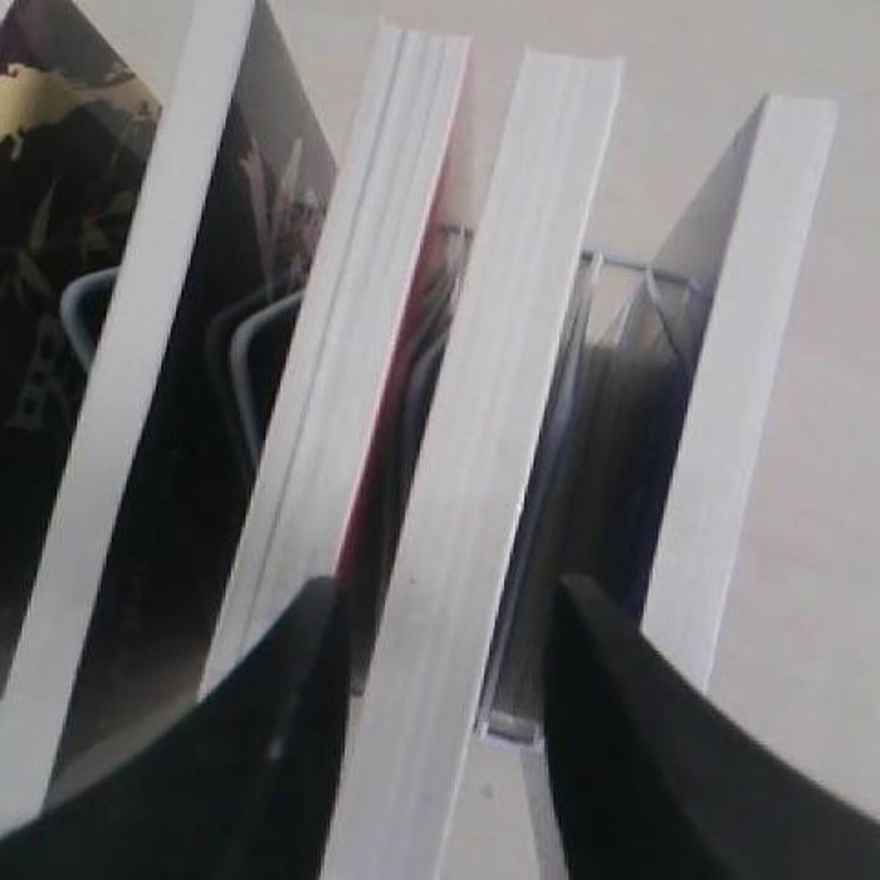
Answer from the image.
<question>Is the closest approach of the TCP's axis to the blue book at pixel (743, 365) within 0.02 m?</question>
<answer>no</answer>
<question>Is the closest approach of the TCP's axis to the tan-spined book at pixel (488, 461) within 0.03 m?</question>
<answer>yes</answer>
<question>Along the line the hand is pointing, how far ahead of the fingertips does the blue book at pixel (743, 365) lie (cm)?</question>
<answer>3.4 cm</answer>
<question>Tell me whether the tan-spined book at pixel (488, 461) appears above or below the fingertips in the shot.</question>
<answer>above</answer>
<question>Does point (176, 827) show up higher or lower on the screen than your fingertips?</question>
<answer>lower</answer>
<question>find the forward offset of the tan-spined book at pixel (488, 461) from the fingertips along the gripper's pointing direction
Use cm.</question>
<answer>2.9 cm</answer>
